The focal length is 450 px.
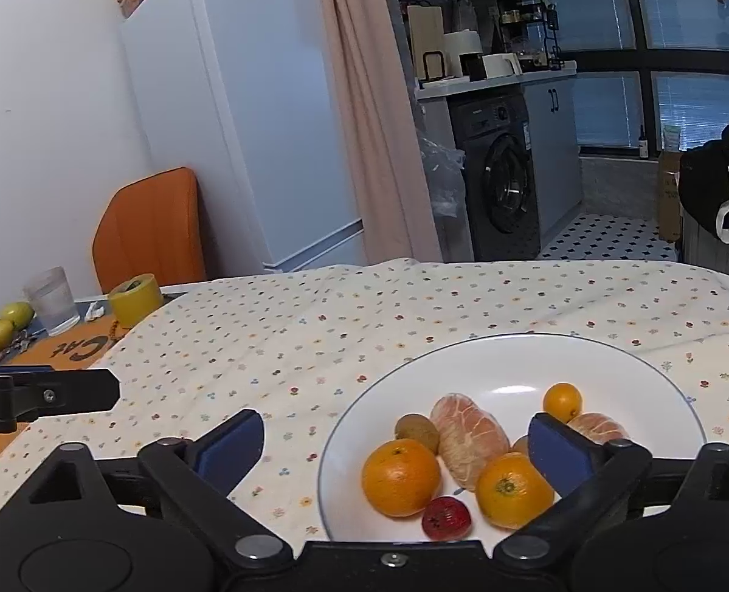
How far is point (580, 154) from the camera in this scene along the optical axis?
240.3 cm

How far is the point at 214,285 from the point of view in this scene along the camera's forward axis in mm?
650

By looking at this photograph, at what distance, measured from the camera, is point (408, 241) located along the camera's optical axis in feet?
4.49

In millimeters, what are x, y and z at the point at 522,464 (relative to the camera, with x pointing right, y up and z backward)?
(76, -82, -200)

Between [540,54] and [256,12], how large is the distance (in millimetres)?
1881

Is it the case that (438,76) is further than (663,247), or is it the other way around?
(663,247)

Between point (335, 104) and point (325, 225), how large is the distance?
33.7 centimetres

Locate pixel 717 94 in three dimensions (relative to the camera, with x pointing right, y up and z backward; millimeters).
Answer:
(1890, 1128, -1727)

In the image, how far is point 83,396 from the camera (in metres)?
0.17

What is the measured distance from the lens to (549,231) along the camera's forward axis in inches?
87.69

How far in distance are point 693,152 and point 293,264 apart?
1067 millimetres

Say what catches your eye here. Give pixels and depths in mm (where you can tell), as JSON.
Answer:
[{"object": "yellow tape roll", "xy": [135, 299], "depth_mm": 581}, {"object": "glass", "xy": [53, 299]}, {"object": "red fruit", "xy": [446, 518], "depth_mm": 199}, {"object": "kumquat", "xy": [562, 402], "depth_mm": 248}, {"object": "peeled mandarin", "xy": [469, 448], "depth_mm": 241}, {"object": "kiwi", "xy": [418, 433], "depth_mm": 253}]

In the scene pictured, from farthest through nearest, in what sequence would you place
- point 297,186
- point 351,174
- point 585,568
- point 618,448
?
point 351,174 → point 297,186 → point 618,448 → point 585,568

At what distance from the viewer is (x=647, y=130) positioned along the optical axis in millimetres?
2107

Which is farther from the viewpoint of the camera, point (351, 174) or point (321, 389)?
point (351, 174)

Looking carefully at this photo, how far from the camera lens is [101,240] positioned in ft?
4.09

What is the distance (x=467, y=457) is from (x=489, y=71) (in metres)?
1.90

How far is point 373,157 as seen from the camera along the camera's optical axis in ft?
4.11
